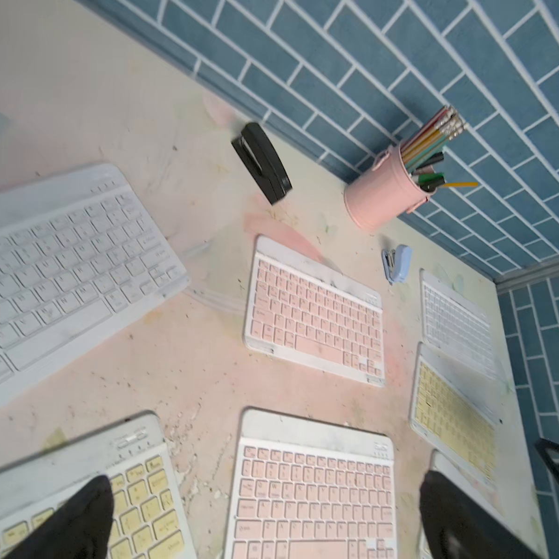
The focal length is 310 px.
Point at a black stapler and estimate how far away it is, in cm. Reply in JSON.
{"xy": [256, 152], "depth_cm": 42.1}
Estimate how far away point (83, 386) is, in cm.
26.8
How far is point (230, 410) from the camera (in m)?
0.333
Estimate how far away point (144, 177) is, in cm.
35.1
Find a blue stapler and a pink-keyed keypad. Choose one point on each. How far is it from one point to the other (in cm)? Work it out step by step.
Blue stapler: at (396, 259), depth ≈ 54.2 cm
Pink-keyed keypad: at (306, 317), depth ≈ 41.9 cm
Difference across the image ≈ 19.3 cm
Depth difference = 54.2 − 41.9 = 12.3 cm
Distance = √(difference across the image² + depth difference²) = √(19.3² + 12.3²) = 22.9 cm
